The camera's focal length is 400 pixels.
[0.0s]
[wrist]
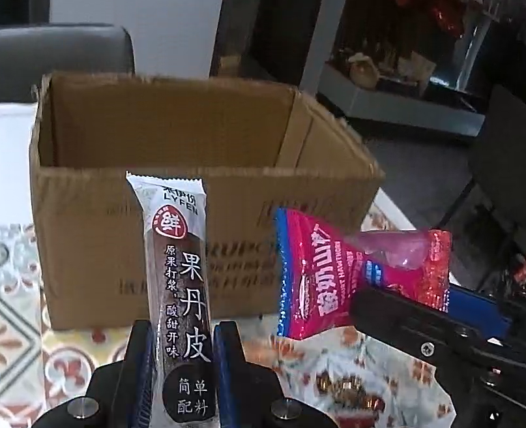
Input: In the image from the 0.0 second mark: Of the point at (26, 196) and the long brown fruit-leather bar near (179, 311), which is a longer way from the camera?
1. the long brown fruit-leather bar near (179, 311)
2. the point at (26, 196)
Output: 2. the point at (26, 196)
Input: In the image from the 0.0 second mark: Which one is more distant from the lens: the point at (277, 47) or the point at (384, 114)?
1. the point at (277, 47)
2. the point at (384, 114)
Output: 1. the point at (277, 47)
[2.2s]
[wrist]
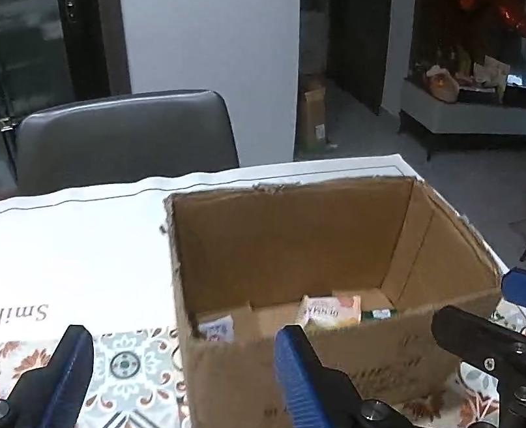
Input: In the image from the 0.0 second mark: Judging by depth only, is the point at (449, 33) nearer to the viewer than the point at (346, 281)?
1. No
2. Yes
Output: 1. No
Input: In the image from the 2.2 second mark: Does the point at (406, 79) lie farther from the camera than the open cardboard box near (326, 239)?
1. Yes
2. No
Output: 1. Yes
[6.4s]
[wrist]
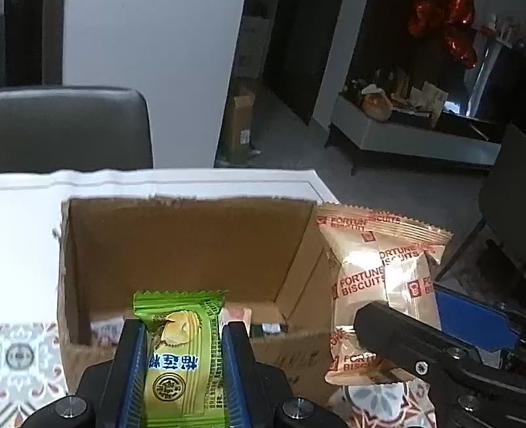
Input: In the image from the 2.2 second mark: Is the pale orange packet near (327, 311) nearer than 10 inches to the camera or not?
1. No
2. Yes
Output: 1. No
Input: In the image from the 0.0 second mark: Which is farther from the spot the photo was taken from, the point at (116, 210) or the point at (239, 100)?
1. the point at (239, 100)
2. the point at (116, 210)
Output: 1. the point at (239, 100)
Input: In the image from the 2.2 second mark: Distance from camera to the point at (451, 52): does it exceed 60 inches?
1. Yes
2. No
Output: 1. Yes
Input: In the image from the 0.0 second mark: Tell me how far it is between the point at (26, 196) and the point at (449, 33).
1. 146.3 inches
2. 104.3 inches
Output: 2. 104.3 inches
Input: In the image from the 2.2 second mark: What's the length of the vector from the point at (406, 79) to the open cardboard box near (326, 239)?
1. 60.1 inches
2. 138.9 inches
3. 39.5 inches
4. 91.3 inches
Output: 4. 91.3 inches
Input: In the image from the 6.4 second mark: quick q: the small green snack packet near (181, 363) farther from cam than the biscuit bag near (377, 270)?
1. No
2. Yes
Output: 1. No
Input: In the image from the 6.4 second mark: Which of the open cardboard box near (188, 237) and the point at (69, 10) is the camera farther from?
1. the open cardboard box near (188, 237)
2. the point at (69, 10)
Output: 2. the point at (69, 10)
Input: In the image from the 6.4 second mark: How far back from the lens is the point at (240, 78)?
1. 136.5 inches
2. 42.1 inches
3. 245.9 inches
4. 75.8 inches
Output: 1. 136.5 inches
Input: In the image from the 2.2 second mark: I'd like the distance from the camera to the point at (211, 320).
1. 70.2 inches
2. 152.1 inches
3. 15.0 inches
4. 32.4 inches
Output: 3. 15.0 inches
